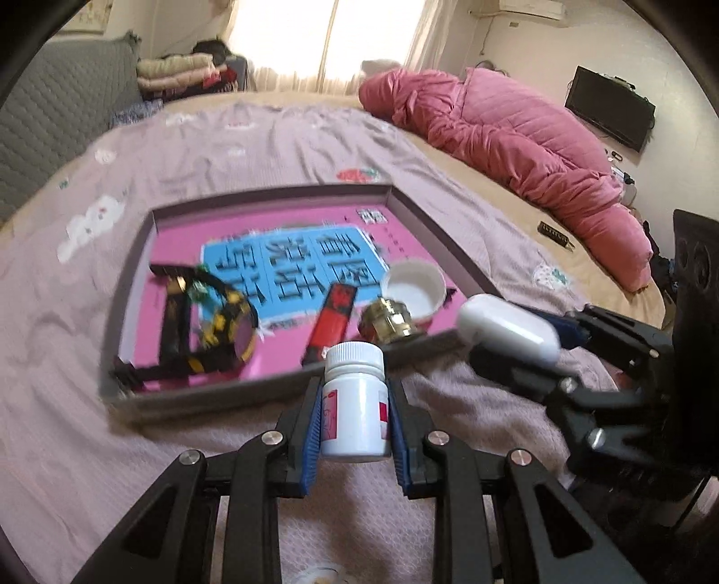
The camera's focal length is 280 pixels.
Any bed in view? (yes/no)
yes

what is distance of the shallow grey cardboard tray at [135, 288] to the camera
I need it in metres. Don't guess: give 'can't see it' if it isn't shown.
0.179 metres

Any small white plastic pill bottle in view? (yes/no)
yes

